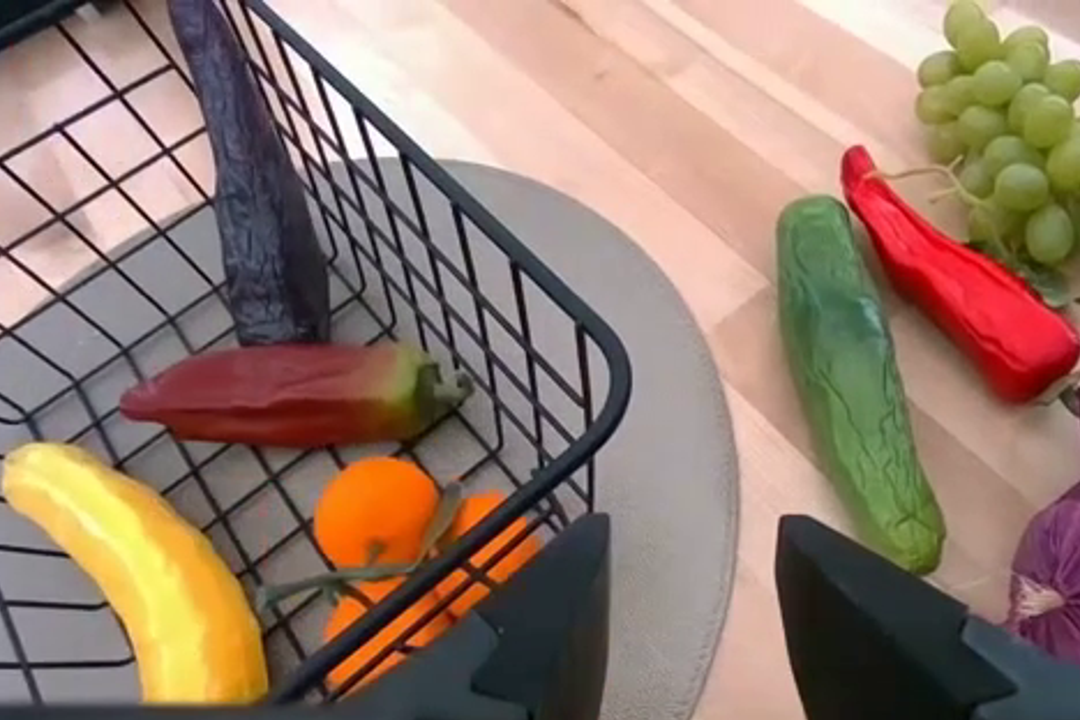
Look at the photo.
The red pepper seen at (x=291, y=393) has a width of 4.0 centimeters.
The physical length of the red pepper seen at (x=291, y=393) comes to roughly 13.4 centimeters.
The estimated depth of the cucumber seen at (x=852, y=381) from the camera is 26.6 centimeters.
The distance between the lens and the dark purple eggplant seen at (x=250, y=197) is 29.0 centimeters.
